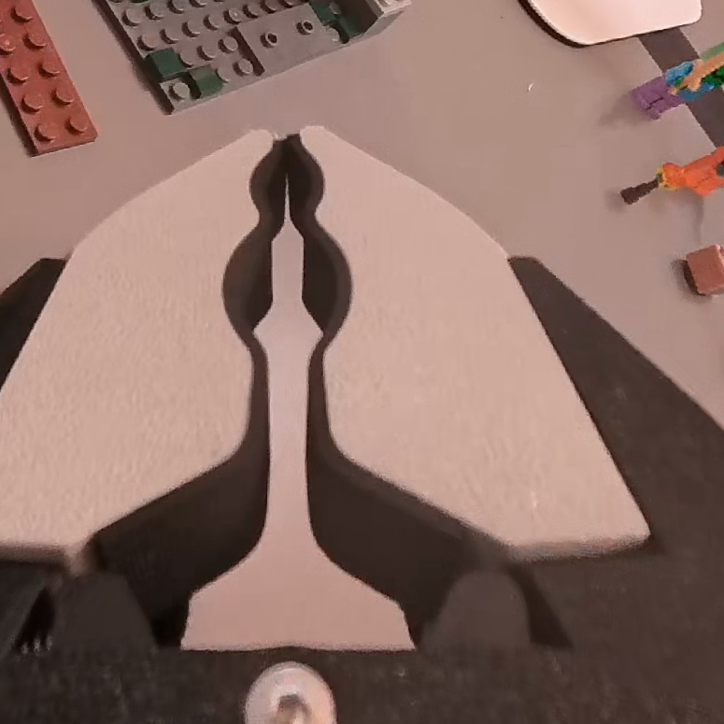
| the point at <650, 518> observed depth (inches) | 3 |
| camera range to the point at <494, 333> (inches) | 3 |
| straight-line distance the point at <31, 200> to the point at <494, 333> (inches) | 5 |
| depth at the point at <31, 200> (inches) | 6 |
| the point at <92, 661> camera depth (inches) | 2 |
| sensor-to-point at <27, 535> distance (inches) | 3 |
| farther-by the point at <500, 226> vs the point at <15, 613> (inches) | 8 |
